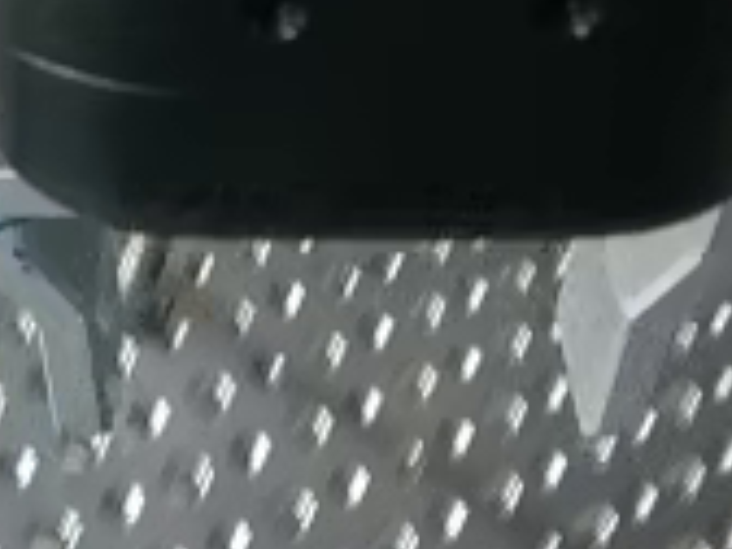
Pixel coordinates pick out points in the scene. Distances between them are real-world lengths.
(1) What's the distance between the spot at (477,281) and the spot at (246,342)?
Solution: 0.061 m
(2) Please compute the straight-line distance between the spot at (464,315) and the spot at (450,498).
Solution: 0.048 m
(3) How much distance separates the camera from the spot at (389,498)?
Solution: 0.251 m
